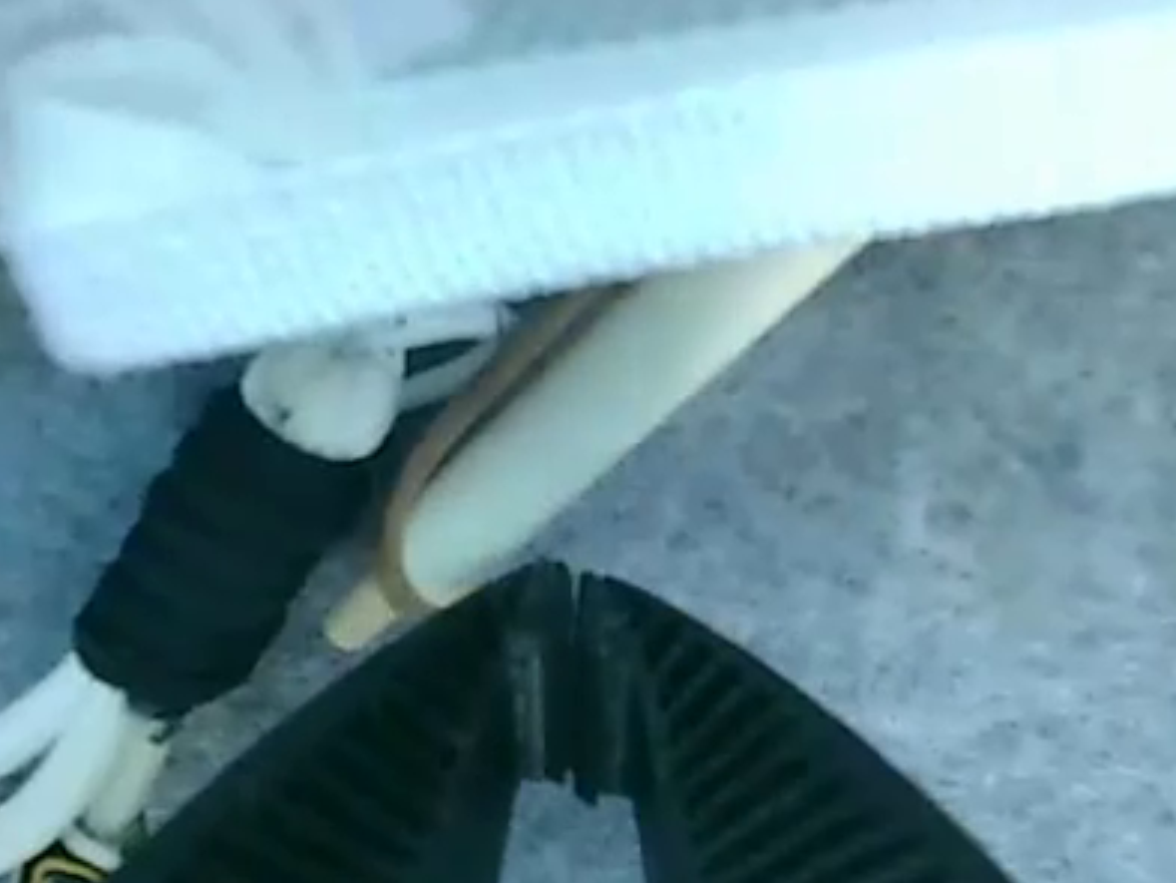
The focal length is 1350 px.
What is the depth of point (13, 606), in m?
0.143
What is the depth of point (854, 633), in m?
0.145
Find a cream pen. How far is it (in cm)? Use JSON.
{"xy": [582, 423], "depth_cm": 12.4}
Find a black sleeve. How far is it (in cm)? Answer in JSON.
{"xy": [222, 516], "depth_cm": 12.5}
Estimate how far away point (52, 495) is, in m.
0.137
